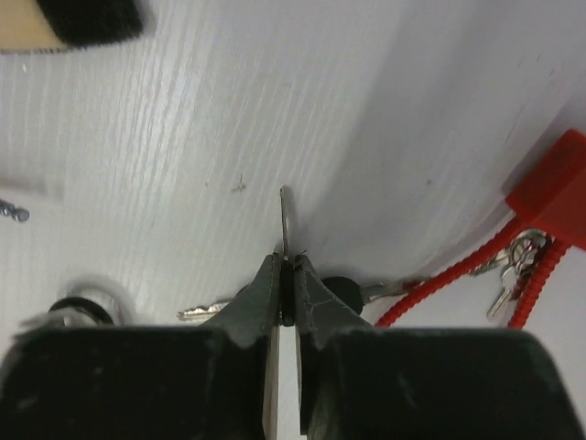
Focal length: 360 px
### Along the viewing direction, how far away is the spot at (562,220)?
Looks like 11.8 cm.

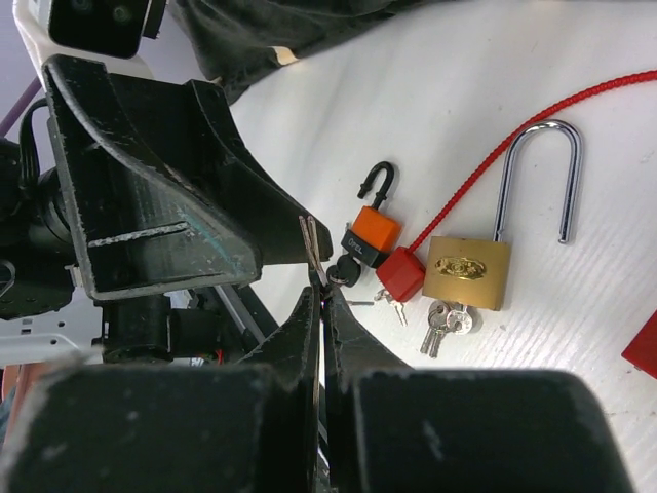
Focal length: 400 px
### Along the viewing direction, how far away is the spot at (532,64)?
Looks like 27.1 cm.

